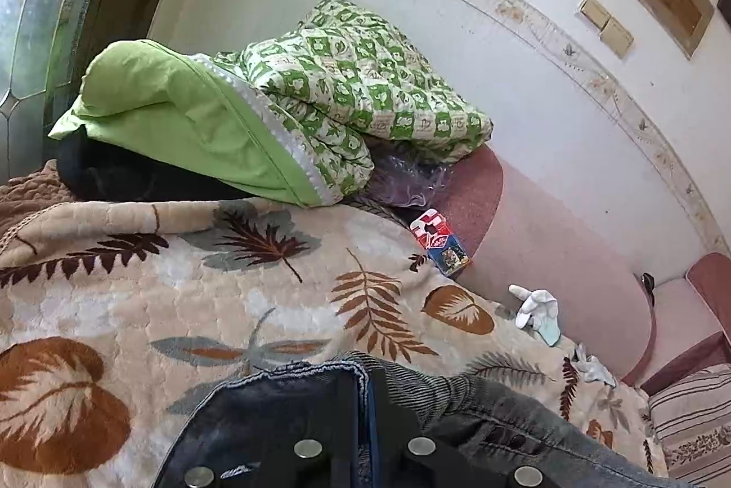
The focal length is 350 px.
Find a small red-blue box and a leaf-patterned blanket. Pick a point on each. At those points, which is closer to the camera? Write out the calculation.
Small red-blue box: pixel (438, 242), depth ≈ 59.3 cm
Leaf-patterned blanket: pixel (76, 308), depth ≈ 21.7 cm
Compare the depths: 21.7 < 59.3
Closer: leaf-patterned blanket
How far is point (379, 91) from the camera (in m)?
0.452
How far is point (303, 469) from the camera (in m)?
0.069
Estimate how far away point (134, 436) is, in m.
0.186
